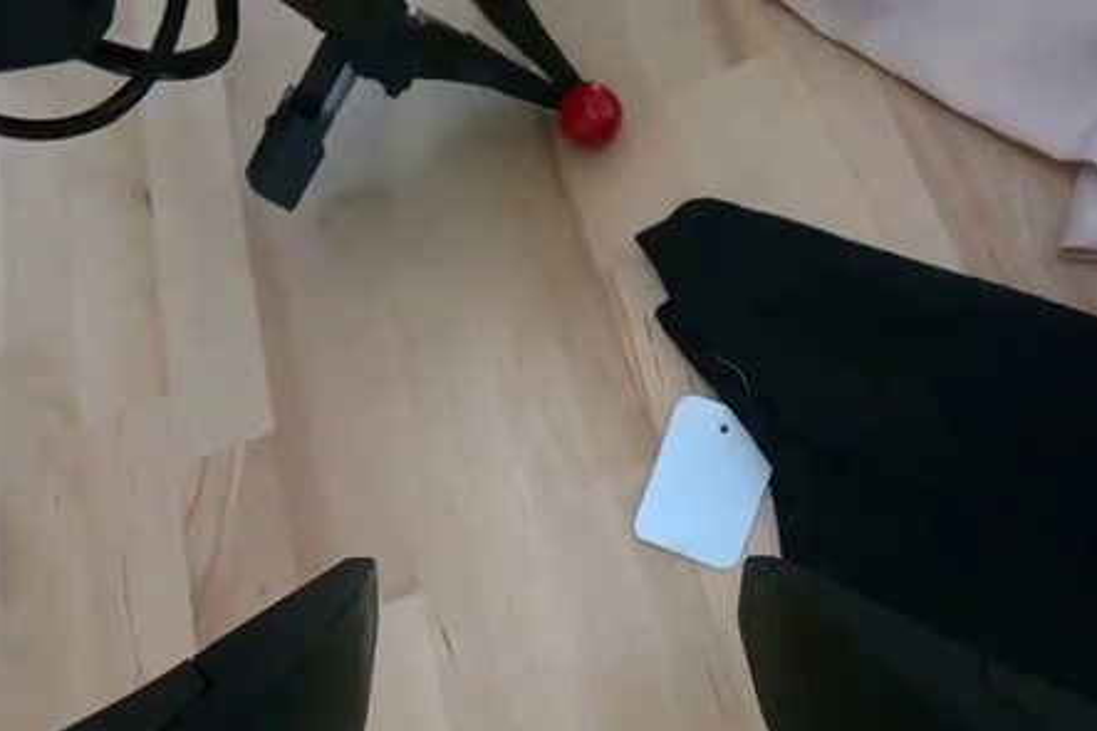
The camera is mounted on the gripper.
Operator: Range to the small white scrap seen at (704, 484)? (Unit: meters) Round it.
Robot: Depth: 0.26 meters.
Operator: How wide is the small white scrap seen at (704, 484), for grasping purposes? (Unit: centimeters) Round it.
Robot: Best guess: 4 centimeters.
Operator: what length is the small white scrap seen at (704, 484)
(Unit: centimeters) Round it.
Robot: Roughly 5 centimeters at its longest.
